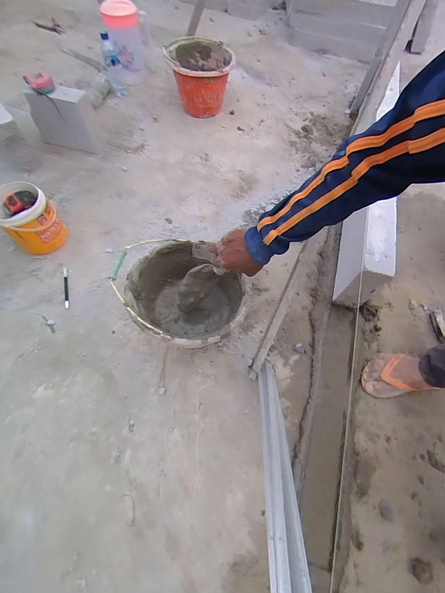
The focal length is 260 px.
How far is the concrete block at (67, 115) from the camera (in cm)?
101.7
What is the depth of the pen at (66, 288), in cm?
80.6
